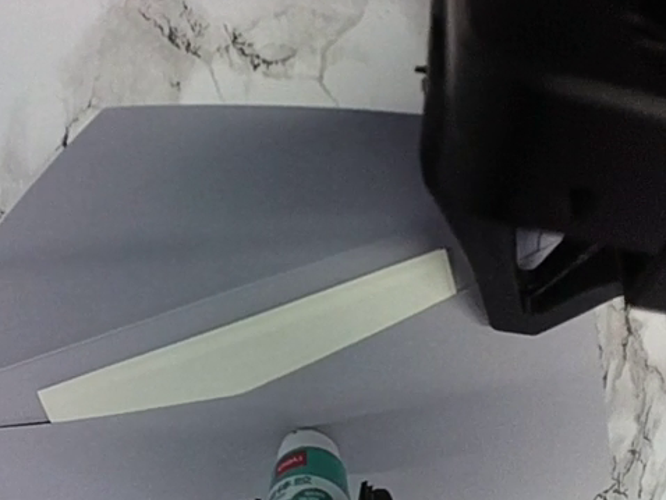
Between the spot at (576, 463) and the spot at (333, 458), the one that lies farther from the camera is the spot at (576, 463).
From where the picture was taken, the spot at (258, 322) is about 0.129 metres away.
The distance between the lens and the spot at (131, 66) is 0.124 metres.
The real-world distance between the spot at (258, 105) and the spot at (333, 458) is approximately 0.094 metres.
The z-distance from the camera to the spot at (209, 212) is 0.127 metres.
